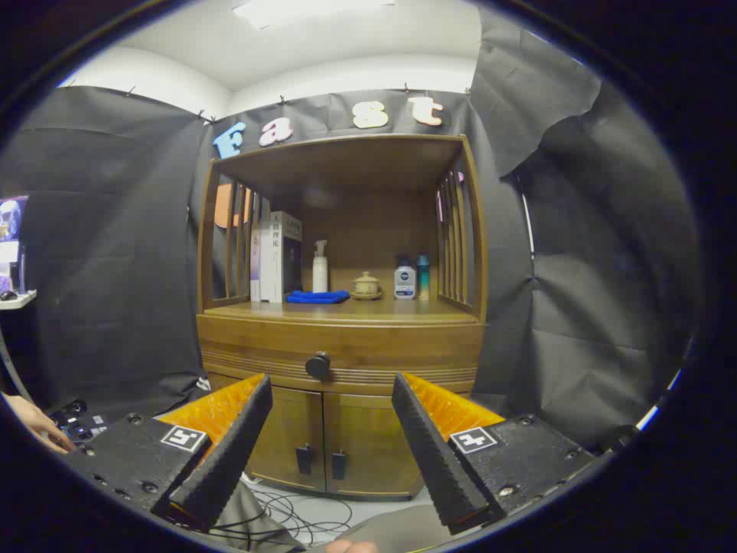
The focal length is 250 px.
Between the round black knob at (318, 365) and the small lidded pot at (366, 286), the one that lies farther from the camera is the small lidded pot.
Between the countertop stand books at (277, 257) and the white pump bottle at (320, 266), the one that lies farther from the camera is the white pump bottle.
Between the spot at pixel (259, 250) and the spot at pixel (373, 377), the one that lies farther from the camera is the spot at pixel (259, 250).
Between the blue cloth at (317, 296) and the spot at pixel (480, 264), the one that lies farther from the camera is the blue cloth at (317, 296).
Between the spot at pixel (226, 308) and the spot at pixel (248, 183), the one that lies farther from the camera is the spot at pixel (248, 183).
The spot at pixel (242, 216) has a depth from the camera of 22.5 inches.
In camera coordinates, the spot at pixel (196, 213) has a depth of 43.9 inches.
